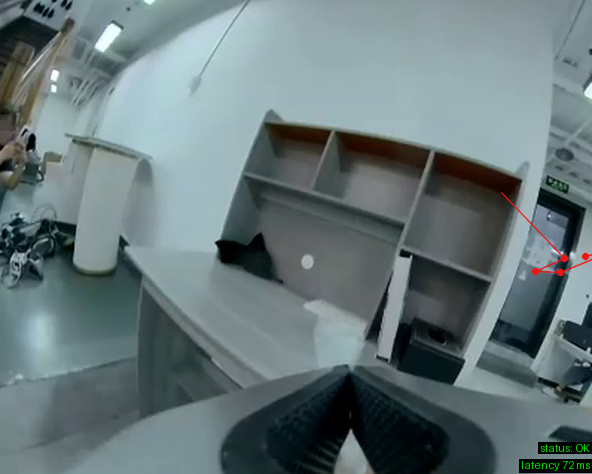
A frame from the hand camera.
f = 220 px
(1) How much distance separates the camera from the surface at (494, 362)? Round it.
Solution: around 180 cm
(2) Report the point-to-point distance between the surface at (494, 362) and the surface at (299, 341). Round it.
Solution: around 302 cm
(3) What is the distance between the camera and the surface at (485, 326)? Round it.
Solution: around 47 cm
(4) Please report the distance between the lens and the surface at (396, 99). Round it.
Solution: around 69 cm
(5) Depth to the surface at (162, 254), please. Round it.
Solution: around 72 cm
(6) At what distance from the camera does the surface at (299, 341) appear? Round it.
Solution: around 46 cm
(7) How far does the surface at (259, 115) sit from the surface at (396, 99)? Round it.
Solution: around 63 cm
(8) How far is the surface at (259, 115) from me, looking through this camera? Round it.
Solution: around 103 cm
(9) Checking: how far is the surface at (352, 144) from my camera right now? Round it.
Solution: around 70 cm
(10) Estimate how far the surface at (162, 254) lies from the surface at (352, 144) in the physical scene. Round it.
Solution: around 71 cm
